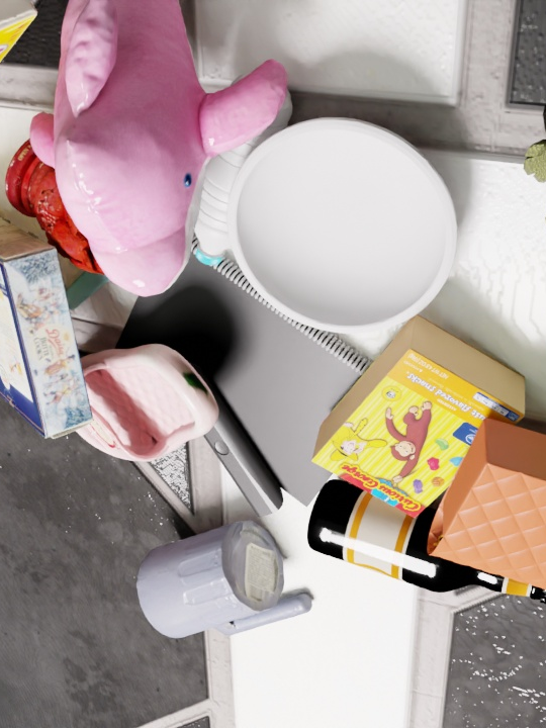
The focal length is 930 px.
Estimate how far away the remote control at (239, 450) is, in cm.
75.3
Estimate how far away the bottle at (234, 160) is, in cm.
63.4
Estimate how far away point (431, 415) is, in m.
0.626
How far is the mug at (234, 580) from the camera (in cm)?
81.9
